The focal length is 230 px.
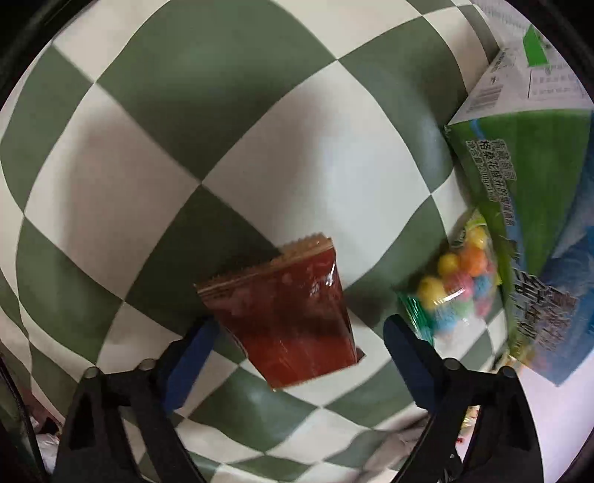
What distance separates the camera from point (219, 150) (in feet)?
0.22

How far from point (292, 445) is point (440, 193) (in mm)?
207

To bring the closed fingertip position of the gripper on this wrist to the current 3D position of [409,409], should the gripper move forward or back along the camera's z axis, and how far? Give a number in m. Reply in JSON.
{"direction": "forward", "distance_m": 0.029}

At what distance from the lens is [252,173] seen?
72 millimetres

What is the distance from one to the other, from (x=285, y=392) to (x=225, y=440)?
0.239 ft

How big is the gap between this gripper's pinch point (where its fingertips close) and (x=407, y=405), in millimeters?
146

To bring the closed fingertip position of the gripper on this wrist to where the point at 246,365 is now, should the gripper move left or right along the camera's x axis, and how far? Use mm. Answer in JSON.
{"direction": "left", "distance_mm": 28}

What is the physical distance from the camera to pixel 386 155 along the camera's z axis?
82 mm

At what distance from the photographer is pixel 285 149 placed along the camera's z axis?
0.07 meters

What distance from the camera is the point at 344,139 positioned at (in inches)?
2.98

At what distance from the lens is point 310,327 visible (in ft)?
0.31

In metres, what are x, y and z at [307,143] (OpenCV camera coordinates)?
(0.002, -0.037, 0.073)

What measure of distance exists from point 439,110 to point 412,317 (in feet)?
0.36

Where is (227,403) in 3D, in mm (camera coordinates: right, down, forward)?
(-44, 91, 108)

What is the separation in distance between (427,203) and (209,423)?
18.5cm

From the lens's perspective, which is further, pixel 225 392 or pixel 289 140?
pixel 225 392

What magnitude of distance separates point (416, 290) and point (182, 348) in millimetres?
115

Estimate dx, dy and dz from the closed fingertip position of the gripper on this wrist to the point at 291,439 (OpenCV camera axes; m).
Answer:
(-0.007, 0.112, 0.002)

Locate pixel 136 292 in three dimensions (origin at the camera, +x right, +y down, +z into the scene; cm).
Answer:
(-6.9, 1.8, 7.7)

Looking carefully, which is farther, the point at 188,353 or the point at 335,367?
the point at 335,367

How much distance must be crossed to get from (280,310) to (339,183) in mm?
55

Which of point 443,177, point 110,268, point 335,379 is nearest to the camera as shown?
point 110,268

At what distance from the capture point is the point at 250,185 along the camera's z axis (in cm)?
7.3

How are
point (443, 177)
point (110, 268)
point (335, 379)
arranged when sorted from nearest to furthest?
point (110, 268) → point (443, 177) → point (335, 379)

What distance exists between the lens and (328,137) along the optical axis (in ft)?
0.24

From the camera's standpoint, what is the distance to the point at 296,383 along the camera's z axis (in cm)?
10.9

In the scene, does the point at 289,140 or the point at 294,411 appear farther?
the point at 294,411
